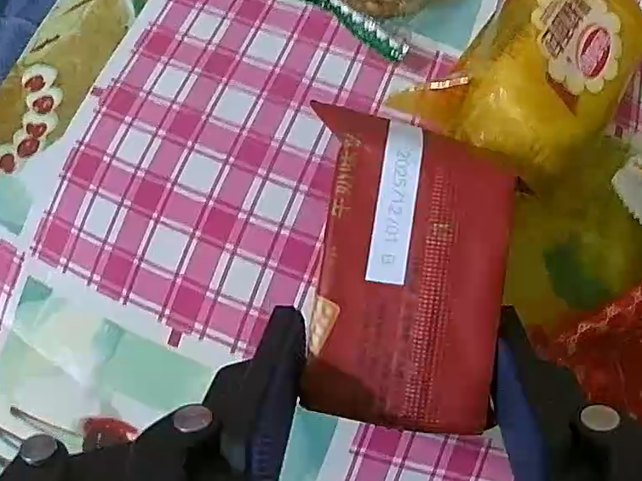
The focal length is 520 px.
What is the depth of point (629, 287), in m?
0.173
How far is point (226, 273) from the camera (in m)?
0.155
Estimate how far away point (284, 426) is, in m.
0.089
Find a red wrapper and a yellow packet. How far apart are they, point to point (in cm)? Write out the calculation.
Red wrapper: pixel (417, 219), depth ≈ 10.8 cm
Yellow packet: pixel (545, 72), depth ≈ 14.7 cm
Offset in the image plane ≈ 5.7 cm
Depth offset = 14.7 − 10.8 = 3.9 cm
Straight-line distance = √(offset in the image plane² + depth offset²) = √(5.7² + 3.9²) = 6.9 cm
